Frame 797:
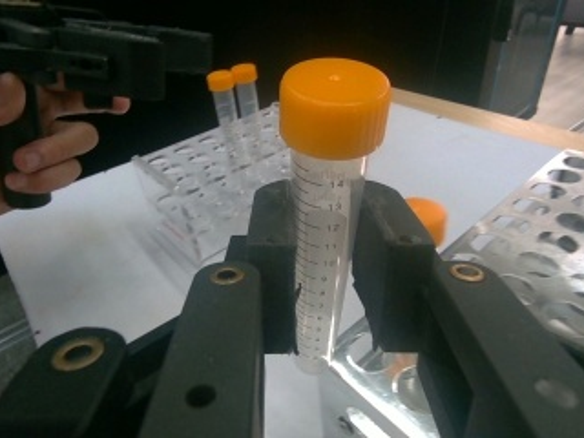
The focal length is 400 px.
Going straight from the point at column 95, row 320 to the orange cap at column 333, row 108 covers 28.1 centimeters.
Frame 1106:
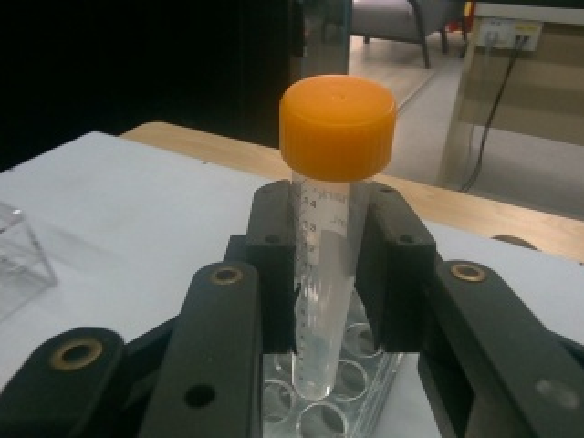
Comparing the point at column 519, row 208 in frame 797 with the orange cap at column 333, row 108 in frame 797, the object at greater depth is the point at column 519, row 208 in frame 797.
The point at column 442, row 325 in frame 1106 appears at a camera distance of 6.9 centimeters.
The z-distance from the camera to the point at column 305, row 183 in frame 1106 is 7.2 centimeters.
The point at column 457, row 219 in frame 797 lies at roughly 34.1 centimeters from the camera.
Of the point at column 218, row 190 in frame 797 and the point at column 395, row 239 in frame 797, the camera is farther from the point at column 218, row 190 in frame 797.
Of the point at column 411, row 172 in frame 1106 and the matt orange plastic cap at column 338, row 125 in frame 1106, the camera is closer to the matt orange plastic cap at column 338, row 125 in frame 1106.
